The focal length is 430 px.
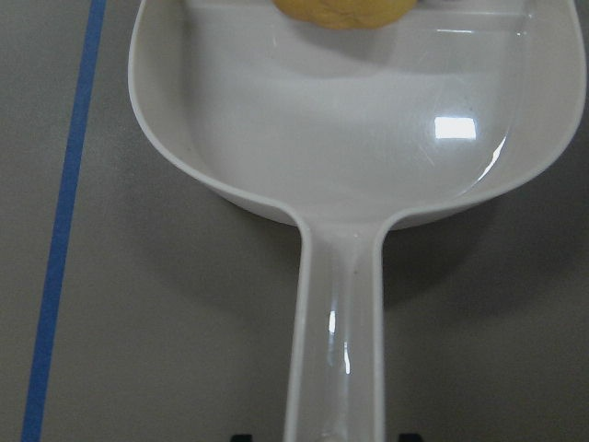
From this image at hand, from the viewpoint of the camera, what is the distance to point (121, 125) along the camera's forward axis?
251 mm

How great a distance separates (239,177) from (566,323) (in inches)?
7.14

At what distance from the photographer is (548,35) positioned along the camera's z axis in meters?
0.230

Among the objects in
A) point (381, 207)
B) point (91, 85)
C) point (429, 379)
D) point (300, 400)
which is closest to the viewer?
point (300, 400)

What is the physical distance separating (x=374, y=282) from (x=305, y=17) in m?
0.172

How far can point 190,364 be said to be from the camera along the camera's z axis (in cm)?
21.4

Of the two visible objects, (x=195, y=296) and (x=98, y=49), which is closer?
(x=195, y=296)

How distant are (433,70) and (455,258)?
110 mm

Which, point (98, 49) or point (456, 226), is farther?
point (98, 49)

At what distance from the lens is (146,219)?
235mm

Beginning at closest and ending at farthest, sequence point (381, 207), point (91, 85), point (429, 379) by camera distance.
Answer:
point (429, 379), point (381, 207), point (91, 85)

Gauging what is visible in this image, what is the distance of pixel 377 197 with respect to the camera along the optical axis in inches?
9.00

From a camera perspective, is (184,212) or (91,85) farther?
(91,85)

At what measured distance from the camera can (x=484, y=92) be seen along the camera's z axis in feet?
0.791

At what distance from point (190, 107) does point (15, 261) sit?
0.422 feet

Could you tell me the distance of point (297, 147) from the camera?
23.9 centimetres

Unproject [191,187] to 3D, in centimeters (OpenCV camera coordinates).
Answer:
(-5.7, -2.0, 23.8)

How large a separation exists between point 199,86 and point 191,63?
0.016 m

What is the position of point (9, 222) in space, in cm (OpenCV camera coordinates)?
(-16.0, -0.1, 23.9)

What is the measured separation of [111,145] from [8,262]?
85 mm

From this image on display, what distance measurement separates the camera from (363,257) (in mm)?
164

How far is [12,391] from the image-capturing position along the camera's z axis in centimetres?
21.6

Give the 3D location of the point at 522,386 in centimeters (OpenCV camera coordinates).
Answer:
(10.8, 7.7, 20.2)
